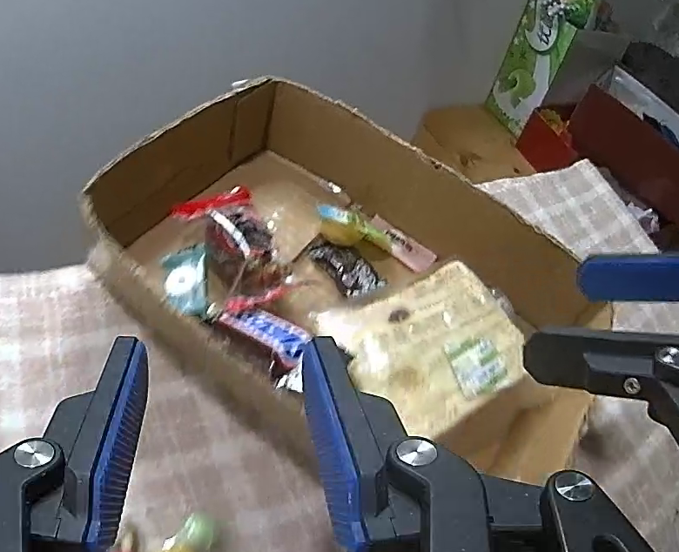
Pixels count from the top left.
I'm wondering how far the point at 496,541 is from the point at 71,346. (in m) Answer in a sentence.
Answer: I get 0.235 m.
Determine the distance from the point at 197,164 to the point at 549,9. (in m) Tell me briefly.
Answer: Roughly 0.687 m in a straight line.
How far does the point at 242,393 lie from the point of view of this shot? (in m) Tell me briefly.
Answer: 0.236 m from the camera.
Compute the depth of the point at 549,9 in camera coordinates. (in m) Tell me briefly.
Answer: Maybe 0.724 m.
How far is the point at 233,430 away from the point at 135,158? (in m) Answer in a sentence.
Answer: The distance is about 0.146 m.
depth of the point at 233,430
(in m) Tell me briefly.
Answer: Roughly 0.248 m.
